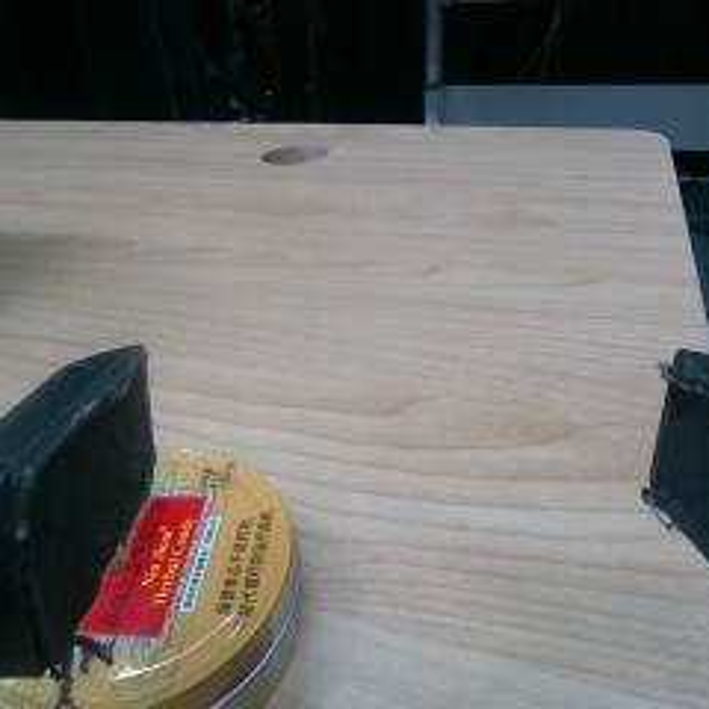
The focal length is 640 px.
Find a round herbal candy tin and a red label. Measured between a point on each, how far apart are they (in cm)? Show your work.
Round herbal candy tin: pixel (184, 627), depth ≈ 12.2 cm
Red label: pixel (128, 612), depth ≈ 12.6 cm
Offset across the image ≈ 1.2 cm
Depth offset = 12.6 - 12.2 = 0.4 cm
Straight-line distance = √(offset across the image² + depth offset²) = √(1.2² + 0.4²) = 1.3 cm
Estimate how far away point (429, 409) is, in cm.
21.0
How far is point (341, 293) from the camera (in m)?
0.281
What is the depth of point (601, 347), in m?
0.233
